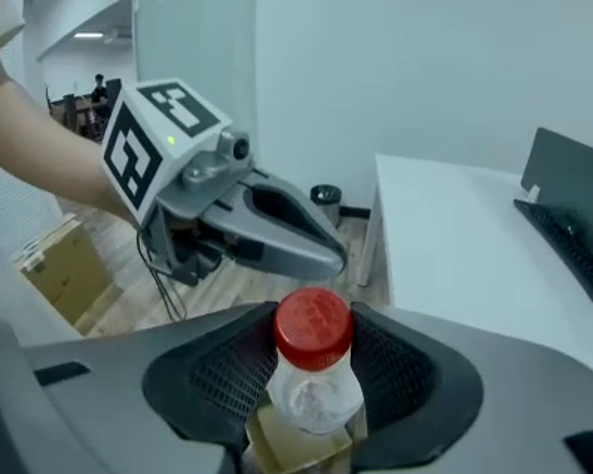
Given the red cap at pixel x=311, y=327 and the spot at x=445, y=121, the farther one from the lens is the spot at x=445, y=121.
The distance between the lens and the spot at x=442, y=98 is 45.1 inches.
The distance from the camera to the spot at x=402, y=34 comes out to 38.2 inches.
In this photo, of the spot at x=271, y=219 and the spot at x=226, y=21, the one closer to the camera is the spot at x=271, y=219.
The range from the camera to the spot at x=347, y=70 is 47.8 inches.
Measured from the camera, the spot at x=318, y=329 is 3.8 inches away.
